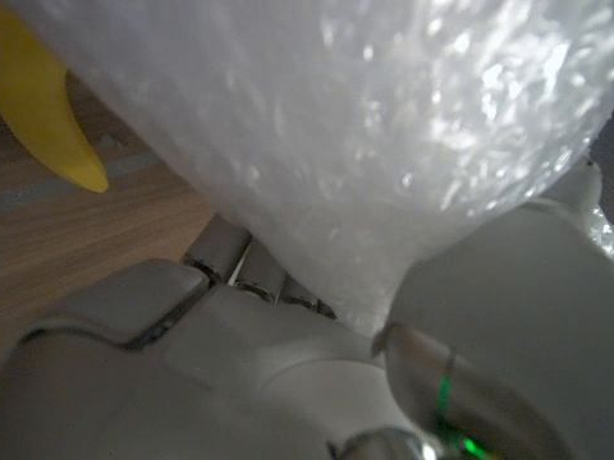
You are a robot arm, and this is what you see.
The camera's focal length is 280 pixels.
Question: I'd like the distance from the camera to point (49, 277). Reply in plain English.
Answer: Approximately 13.3 in.

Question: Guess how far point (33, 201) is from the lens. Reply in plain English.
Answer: Depth: 10.6 in.

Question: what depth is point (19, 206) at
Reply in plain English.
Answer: About 10.4 in.

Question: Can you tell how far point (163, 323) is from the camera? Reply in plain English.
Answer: Close to 2.5 in.

